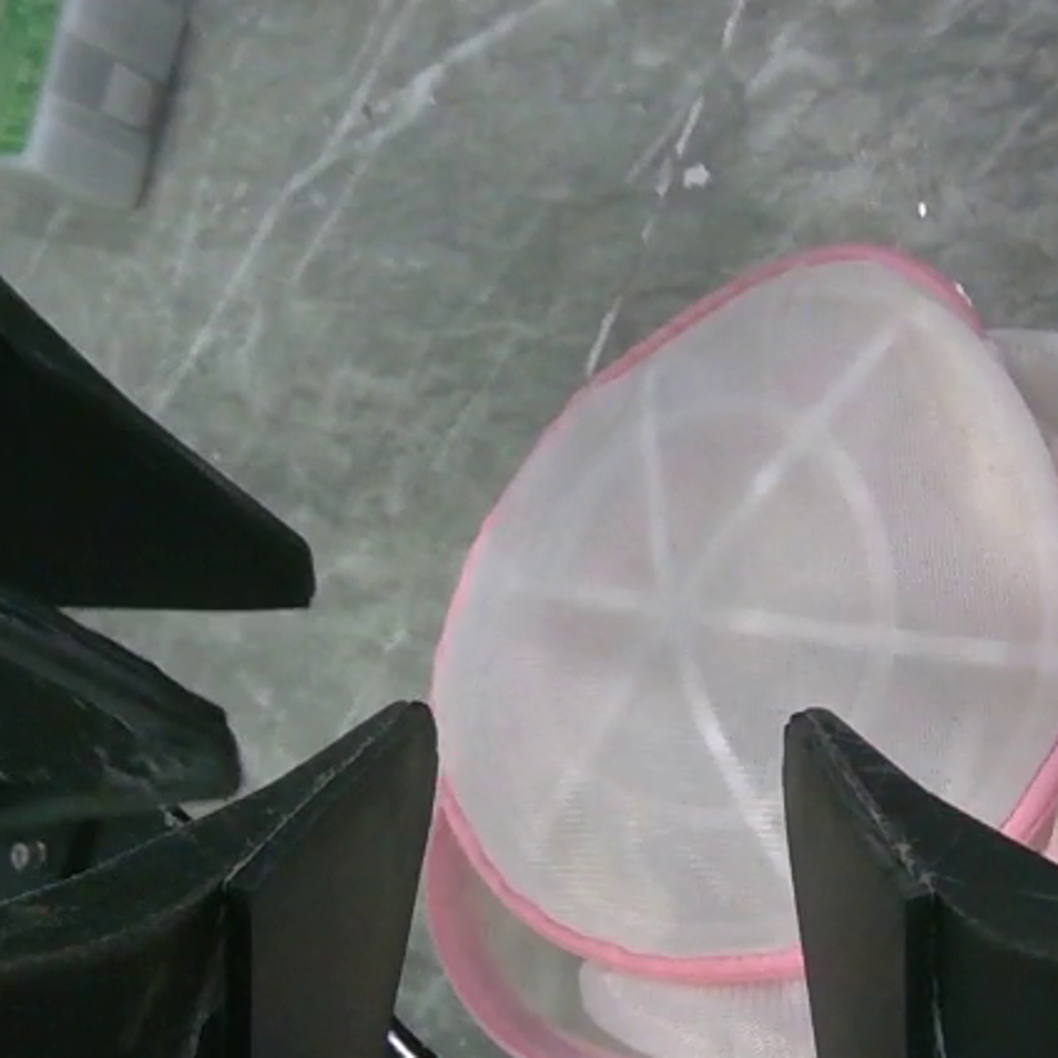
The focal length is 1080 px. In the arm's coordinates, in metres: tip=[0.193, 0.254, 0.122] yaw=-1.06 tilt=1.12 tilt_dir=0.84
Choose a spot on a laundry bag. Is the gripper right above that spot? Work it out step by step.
Laundry bag: pixel (877, 511)
Where the gripper would land: (916, 739)
Error right in the picture ≈ 0.014 m (measured parallel to the ground, though from here the point appears left of the landing spot)
Error up in the picture ≈ 0.041 m
Picture right, in the arm's axes = (cos(yaw), sin(yaw)) = (cos(-1.06), sin(-1.06)) = (0.489, -0.872)
Picture up, in the arm's axes = (-sin(yaw), cos(yaw)) = (0.872, 0.489)
Move = error right × picture right + error up × picture up = 0.014 × (0.489, -0.872) + 0.041 × (0.872, 0.489) = (0.043, 0.008) m
Goal = tip + move = (0.193, 0.254) + (0.043, 0.008) = (0.236, 0.262) m
Distance to move = √(0.043² + 0.008²) = 0.044 m
Lined up (within 0.02 m)? 0.044 ≥ 0.02, so no
